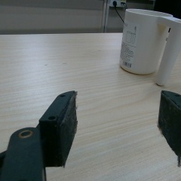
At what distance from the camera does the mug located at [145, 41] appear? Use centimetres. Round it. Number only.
24
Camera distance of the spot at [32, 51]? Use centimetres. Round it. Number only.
33
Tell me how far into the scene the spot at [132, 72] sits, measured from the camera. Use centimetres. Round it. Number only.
27
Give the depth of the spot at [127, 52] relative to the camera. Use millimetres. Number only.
259
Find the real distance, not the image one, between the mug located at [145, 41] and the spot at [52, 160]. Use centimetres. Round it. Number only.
22
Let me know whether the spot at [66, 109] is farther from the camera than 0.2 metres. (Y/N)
N
